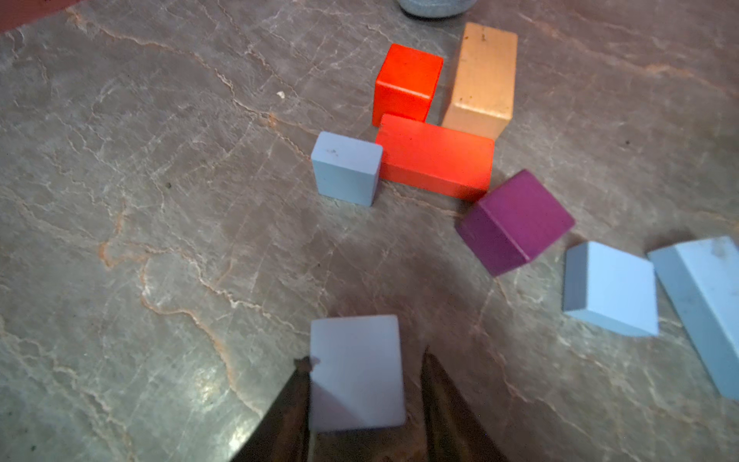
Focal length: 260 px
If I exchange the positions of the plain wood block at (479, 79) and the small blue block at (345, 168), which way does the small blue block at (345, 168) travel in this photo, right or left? Right.
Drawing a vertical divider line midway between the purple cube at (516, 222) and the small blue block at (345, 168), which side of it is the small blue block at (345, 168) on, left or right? Left.
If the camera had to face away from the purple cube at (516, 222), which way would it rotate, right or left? Left.
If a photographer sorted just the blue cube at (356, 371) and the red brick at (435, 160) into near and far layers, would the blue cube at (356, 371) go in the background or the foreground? The foreground.
